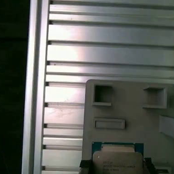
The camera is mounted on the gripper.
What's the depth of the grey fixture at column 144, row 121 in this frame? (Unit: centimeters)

32.7 cm.

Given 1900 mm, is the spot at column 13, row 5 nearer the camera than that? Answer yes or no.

Yes.

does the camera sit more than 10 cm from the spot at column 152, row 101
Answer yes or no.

Yes.

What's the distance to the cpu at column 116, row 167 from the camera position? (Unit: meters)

0.145 m.

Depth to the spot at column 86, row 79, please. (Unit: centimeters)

35.0 cm.

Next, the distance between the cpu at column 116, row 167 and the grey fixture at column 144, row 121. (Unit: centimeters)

20.1 cm.

